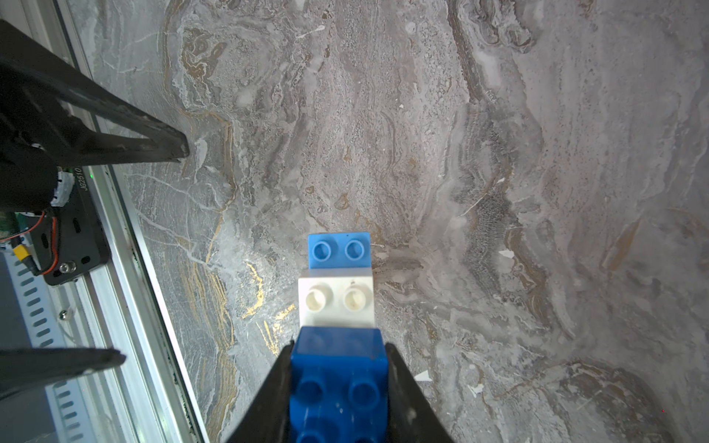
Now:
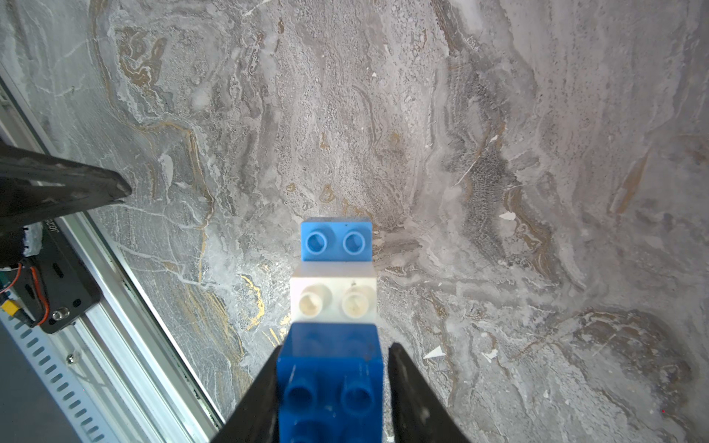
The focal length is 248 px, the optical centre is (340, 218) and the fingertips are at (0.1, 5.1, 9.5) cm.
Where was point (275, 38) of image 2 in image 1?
[320, 60]
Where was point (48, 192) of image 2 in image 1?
[122, 140]
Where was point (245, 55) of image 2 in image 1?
[291, 69]
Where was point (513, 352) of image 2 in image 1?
[499, 390]
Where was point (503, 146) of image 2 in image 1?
[509, 188]
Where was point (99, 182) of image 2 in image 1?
[168, 139]
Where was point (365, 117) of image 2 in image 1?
[388, 140]
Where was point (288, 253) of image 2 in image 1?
[296, 250]
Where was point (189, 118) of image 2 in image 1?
[231, 112]
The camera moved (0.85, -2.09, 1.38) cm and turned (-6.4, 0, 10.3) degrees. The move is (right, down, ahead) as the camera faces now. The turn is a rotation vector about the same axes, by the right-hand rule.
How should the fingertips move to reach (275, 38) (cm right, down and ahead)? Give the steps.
Same point in image 1: (320, 60)
Lens distortion: small, but non-square pixels can throw off triangulation
Estimated depth ≈ 21.2 cm
Right of the camera ≈ -5.5 cm
Down from the camera ≈ -14.4 cm
From the fingertips = (right, down, depth) - fingertips = (-5.5, -14.4, 21.2) - (0.1, 5.1, 9.5) = (-5.6, -19.5, 11.7) cm
Between the fingers? no
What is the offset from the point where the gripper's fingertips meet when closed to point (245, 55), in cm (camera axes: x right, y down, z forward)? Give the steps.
Same point in image 1: (291, 69)
Lens distortion: small, but non-square pixels can throw off triangulation
Estimated depth ≈ 21.6 cm
Right of the camera ≈ -8.3 cm
Down from the camera ≈ -13.2 cm
From the fingertips = (right, down, depth) - fingertips = (-8.3, -13.2, 21.6) - (0.1, 5.1, 9.5) = (-8.4, -18.3, 12.1) cm
Between the fingers? no
